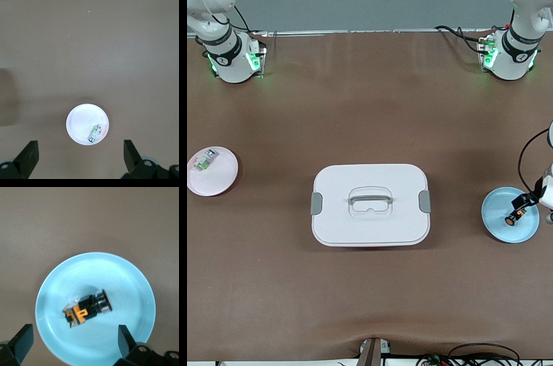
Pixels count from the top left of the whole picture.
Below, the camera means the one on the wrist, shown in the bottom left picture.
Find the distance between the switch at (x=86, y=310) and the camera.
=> Close to 205mm.
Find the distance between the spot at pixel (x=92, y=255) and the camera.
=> Close to 224mm.
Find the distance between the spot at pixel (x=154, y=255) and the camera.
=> Close to 242mm.
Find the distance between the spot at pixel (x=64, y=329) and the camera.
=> Close to 238mm.
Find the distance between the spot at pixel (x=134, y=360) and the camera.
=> Close to 89mm.
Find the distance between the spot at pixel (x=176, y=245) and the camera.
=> Close to 243mm.
